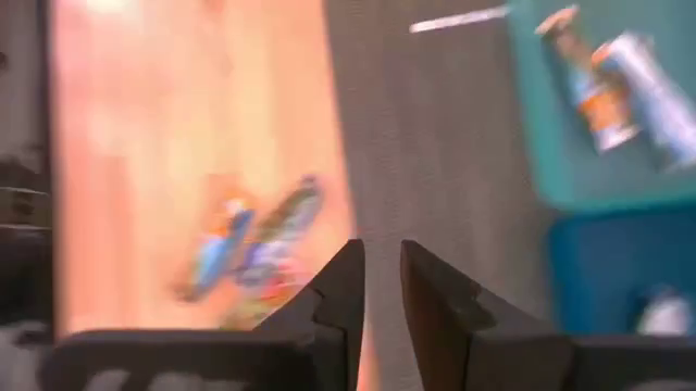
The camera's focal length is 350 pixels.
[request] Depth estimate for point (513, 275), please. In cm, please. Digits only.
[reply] 33.3
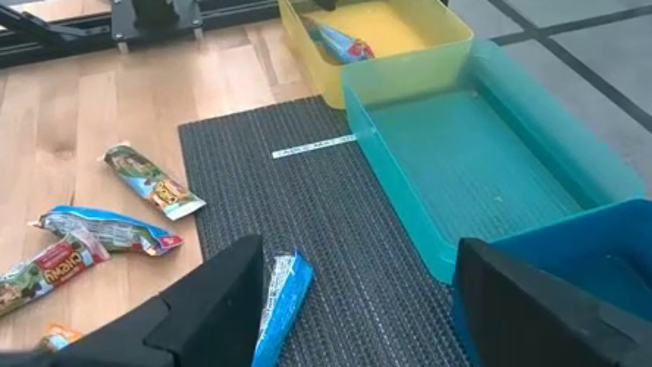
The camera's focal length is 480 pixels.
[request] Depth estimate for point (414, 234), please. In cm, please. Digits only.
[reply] 42.4
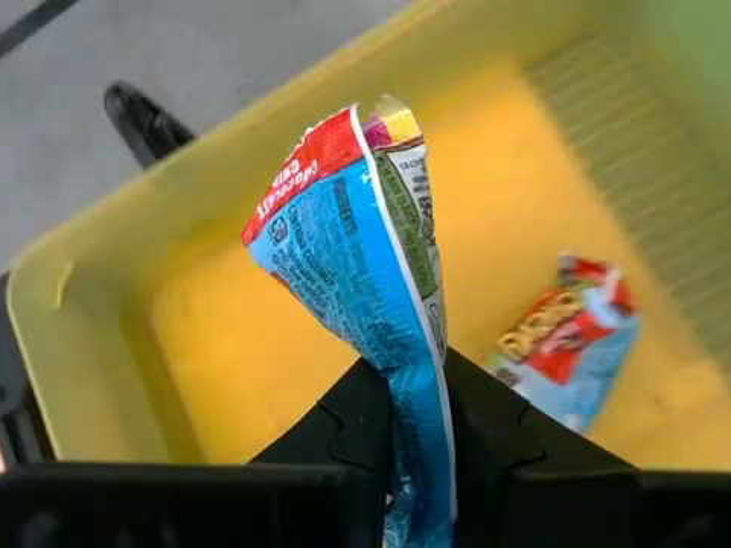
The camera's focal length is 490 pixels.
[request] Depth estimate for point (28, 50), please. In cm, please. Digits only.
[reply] 130.0
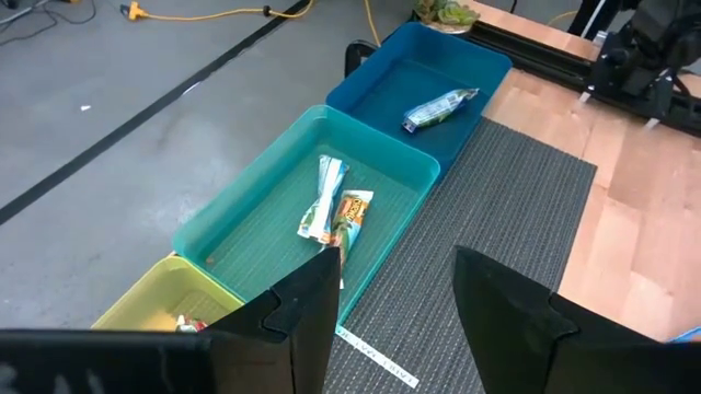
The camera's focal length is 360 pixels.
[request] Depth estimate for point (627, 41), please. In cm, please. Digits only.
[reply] 57.2
